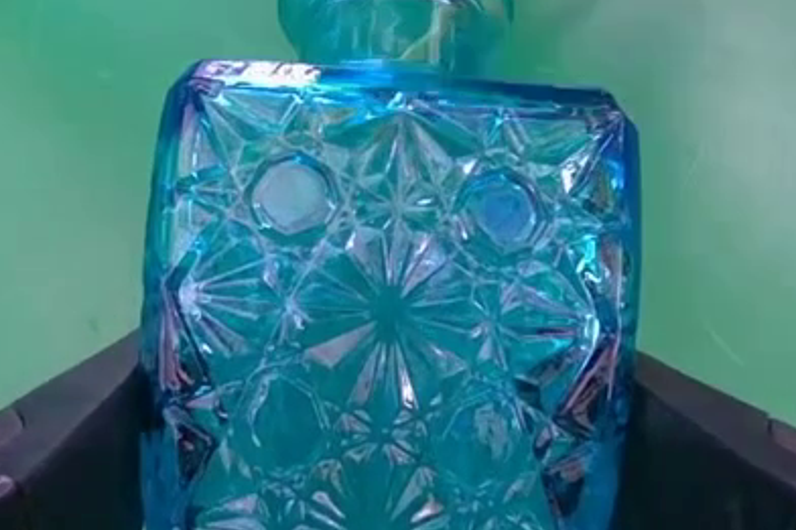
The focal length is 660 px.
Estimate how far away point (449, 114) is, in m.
0.089
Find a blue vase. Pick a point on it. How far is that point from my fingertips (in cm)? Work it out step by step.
Where the fingertips would meet: pixel (375, 351), depth ≈ 11.0 cm
Blue vase: pixel (392, 309), depth ≈ 8.5 cm
Forward = object depth − fingertip depth = 8.5 − 11.0 = -2.5 cm
Right of the fingertips ≈ 0.0 cm
Down from the fingertips ≈ -1.0 cm
Distance = √(forward² + right² + down²) = √((-2.5)² + 0.0² + (-1.0)²) = 2.7 cm
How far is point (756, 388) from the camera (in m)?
0.133
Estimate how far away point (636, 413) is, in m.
0.082
